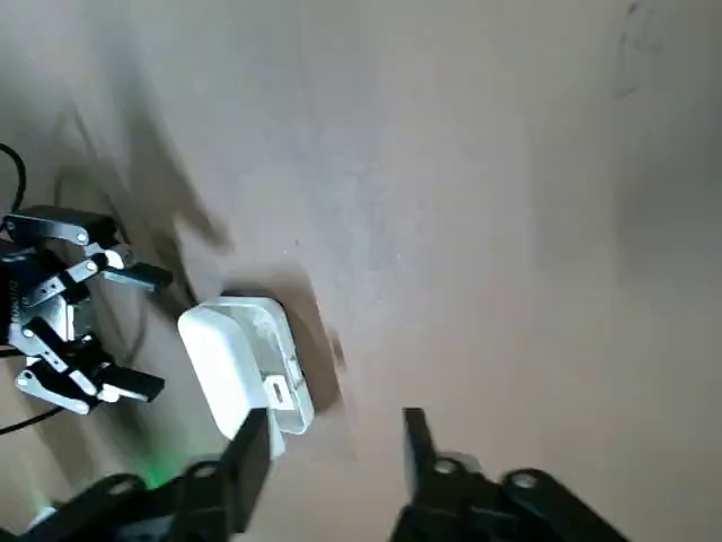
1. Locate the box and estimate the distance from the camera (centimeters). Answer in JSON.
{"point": [232, 364], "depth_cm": 29}
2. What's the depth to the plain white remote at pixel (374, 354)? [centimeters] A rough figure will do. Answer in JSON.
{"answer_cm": null}
